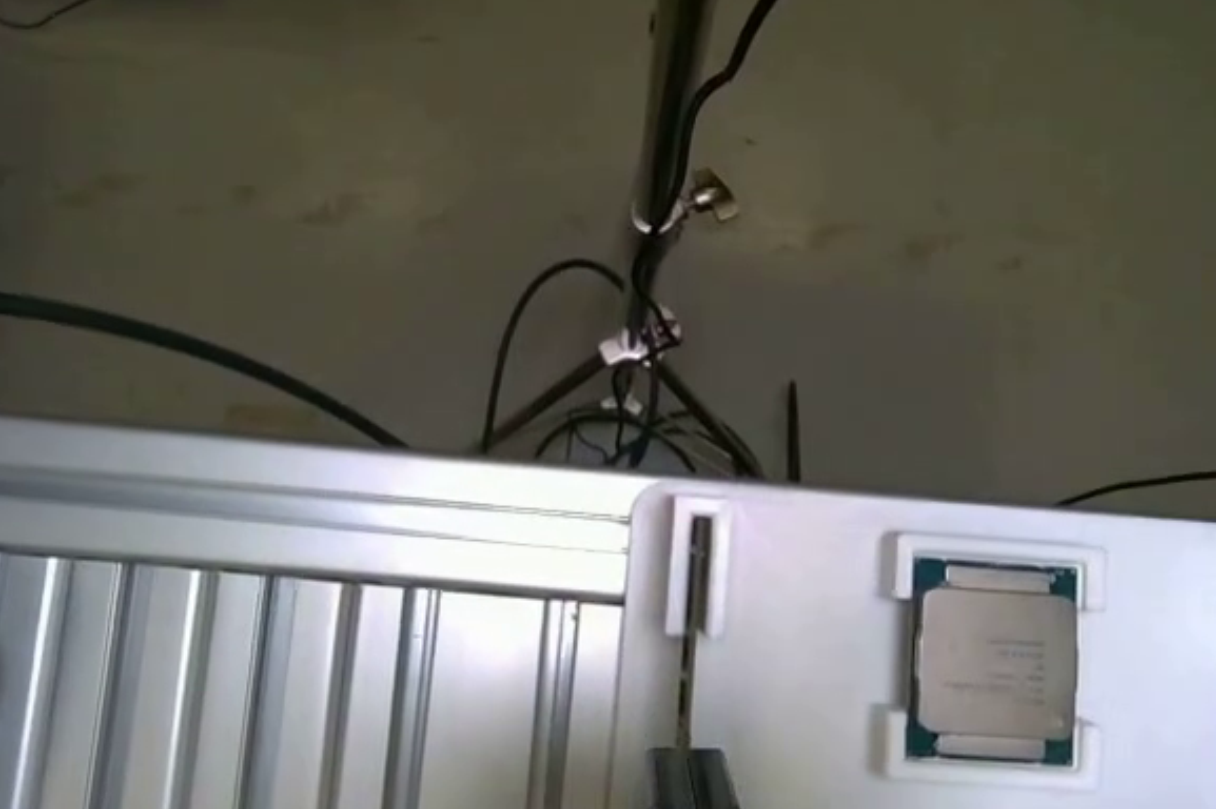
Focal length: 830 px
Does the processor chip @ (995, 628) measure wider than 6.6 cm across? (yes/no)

no

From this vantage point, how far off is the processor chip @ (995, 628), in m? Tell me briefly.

The estimated depth of the processor chip @ (995, 628) from the camera is 0.218 m.

